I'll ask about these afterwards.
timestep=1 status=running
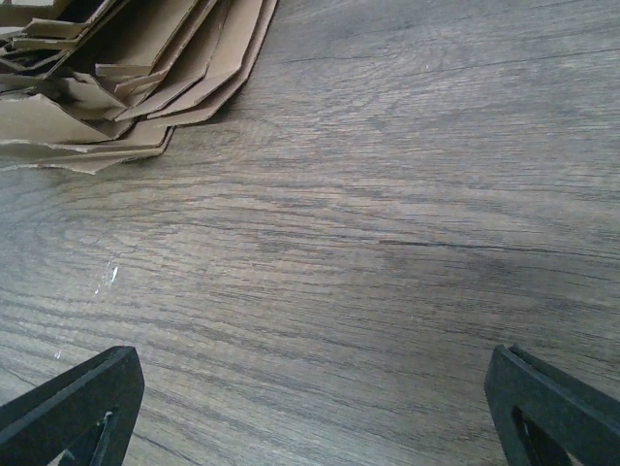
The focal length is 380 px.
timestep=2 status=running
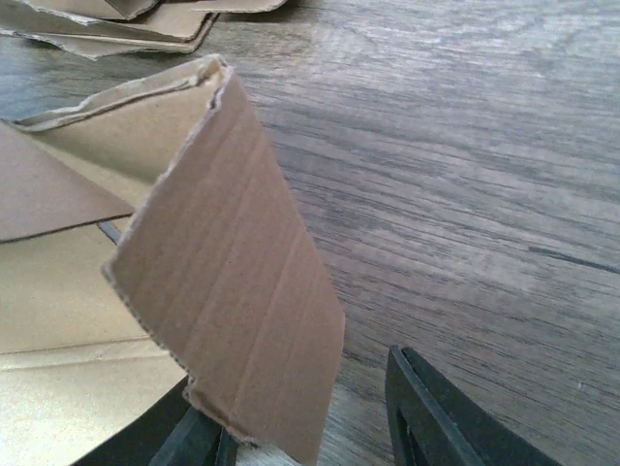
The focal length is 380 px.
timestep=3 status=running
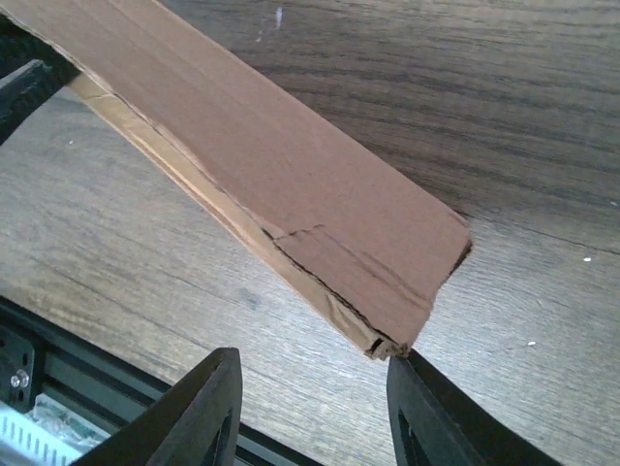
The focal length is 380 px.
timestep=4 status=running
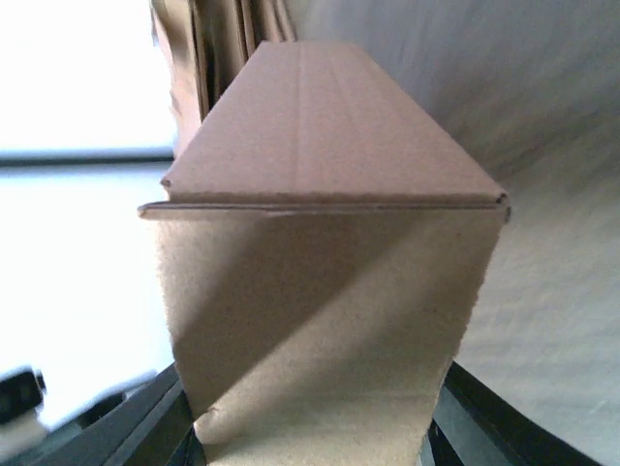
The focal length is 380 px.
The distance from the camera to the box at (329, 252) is 2.1 in.
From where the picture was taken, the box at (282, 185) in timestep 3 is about 4.2 in away.
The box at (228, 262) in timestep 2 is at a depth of 2.7 in.
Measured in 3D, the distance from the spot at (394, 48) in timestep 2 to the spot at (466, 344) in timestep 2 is 5.2 in.
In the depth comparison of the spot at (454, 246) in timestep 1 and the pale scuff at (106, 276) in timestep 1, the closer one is the spot at (454, 246) in timestep 1.
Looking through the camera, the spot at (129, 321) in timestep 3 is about 11.4 in away.
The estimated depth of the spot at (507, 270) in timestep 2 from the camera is 4.8 in.
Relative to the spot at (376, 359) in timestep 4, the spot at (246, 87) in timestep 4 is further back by 1.4 in.
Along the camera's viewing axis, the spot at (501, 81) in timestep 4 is 6.6 in out.
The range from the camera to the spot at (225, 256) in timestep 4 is 2.1 in.
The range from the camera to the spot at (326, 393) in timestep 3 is 9.3 in.
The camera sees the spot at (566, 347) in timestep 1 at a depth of 5.6 in.
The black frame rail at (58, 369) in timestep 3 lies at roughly 12.7 in from the camera.
